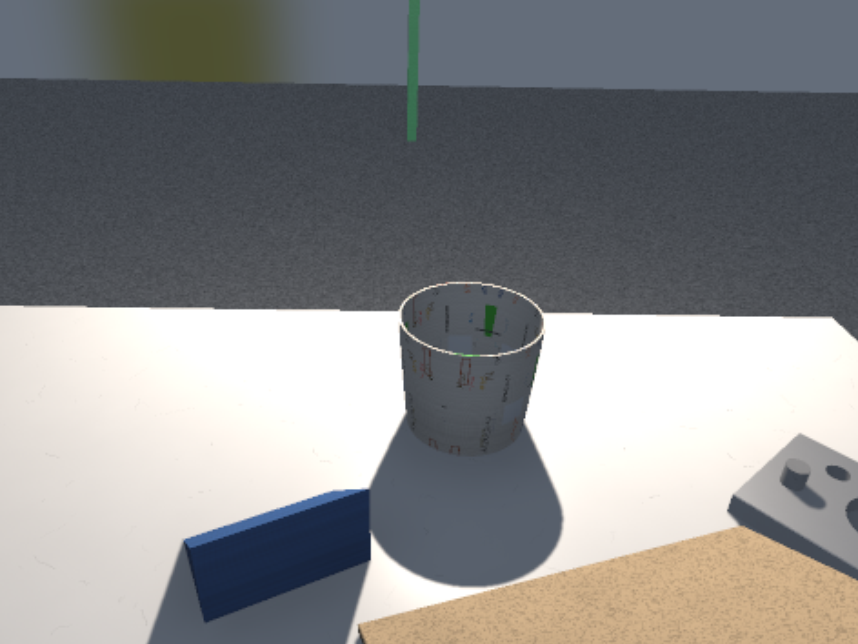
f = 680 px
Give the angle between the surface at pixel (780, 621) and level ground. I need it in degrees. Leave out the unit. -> 26
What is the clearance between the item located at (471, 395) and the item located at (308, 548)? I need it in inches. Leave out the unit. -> 2.2
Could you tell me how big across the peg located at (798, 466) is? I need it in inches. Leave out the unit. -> 0.4
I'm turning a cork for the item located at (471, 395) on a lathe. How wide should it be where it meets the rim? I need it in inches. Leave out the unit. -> 2.8
